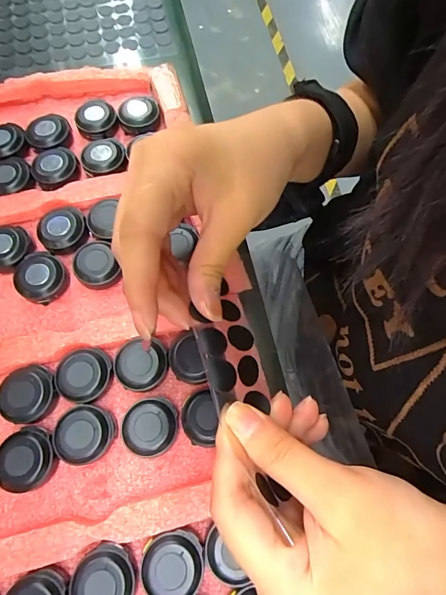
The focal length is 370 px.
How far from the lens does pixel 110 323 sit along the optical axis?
8.26 inches

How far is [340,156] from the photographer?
0.224 m

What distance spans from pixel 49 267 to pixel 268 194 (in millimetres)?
138

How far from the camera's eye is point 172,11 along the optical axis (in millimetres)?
335

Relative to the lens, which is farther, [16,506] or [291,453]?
[16,506]

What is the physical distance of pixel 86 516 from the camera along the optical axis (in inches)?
7.25

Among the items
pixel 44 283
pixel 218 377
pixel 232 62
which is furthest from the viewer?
pixel 232 62

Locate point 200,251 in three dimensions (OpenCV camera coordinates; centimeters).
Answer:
(-1.0, -2.1, 16.5)

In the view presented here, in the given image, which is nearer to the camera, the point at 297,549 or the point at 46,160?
the point at 297,549

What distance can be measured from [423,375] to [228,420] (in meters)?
0.090

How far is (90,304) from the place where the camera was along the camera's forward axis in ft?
0.735

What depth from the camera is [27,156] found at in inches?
10.21

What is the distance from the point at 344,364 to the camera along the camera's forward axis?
0.720 ft

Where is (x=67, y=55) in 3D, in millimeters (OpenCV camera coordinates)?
(-132, -205, 311)

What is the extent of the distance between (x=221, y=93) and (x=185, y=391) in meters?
1.337

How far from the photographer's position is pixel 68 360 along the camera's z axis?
7.90 inches

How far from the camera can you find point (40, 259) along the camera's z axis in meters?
0.221

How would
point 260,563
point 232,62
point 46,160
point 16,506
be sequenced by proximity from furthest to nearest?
point 232,62
point 46,160
point 16,506
point 260,563

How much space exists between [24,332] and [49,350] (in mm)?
27

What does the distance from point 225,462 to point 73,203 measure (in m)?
0.184

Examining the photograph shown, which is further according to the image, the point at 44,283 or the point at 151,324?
the point at 44,283

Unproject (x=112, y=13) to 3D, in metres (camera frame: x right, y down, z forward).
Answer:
(-0.100, -0.257, 0.332)

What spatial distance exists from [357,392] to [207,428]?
88 millimetres
